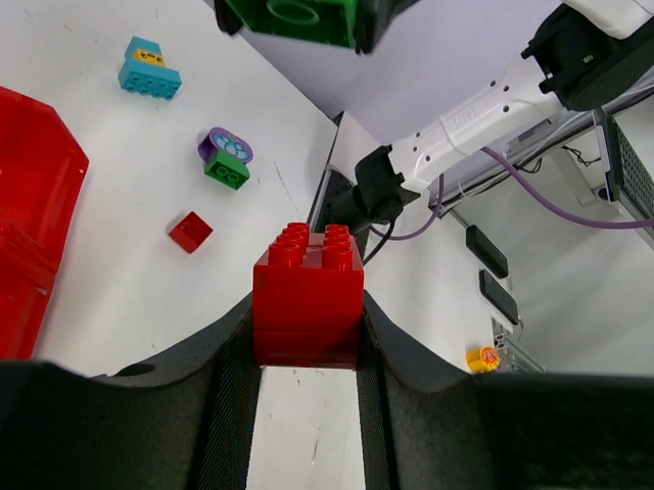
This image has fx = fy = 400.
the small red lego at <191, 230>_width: 3.8 cm.
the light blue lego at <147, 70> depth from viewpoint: 46.6 cm.
